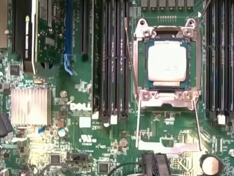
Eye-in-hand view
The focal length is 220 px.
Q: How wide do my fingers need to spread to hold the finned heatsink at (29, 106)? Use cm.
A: 4.5 cm
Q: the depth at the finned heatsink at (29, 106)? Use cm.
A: 25.2 cm
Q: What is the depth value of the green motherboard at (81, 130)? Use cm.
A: 25.9 cm
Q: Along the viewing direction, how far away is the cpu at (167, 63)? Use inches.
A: 9.6 in
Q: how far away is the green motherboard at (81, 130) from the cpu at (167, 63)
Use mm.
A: 128 mm
